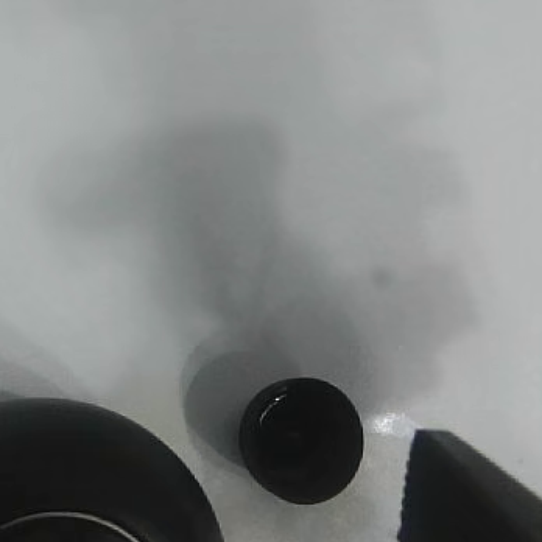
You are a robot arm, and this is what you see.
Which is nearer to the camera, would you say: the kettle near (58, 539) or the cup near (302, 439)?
the kettle
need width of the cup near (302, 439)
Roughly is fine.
6 centimetres
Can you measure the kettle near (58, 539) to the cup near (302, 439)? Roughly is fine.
14 centimetres
